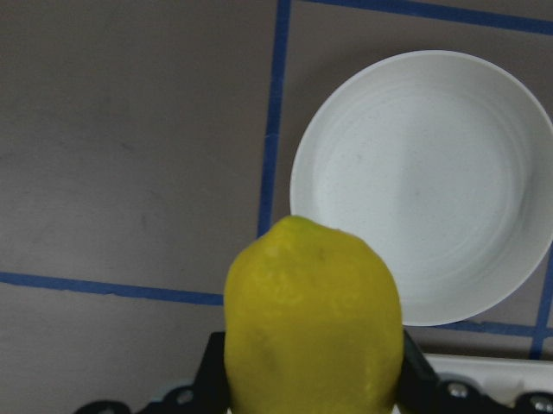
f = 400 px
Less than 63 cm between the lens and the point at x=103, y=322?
Yes.
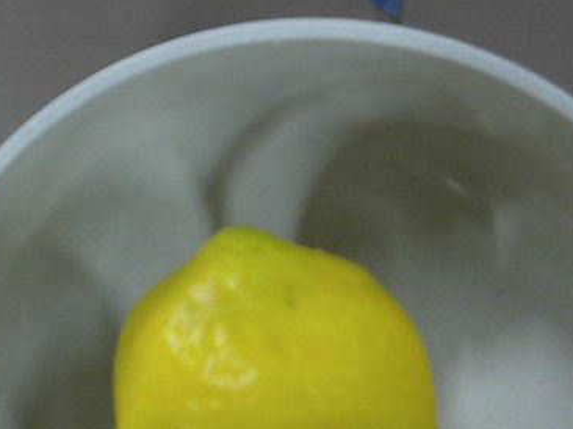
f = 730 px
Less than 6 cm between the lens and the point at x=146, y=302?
No.
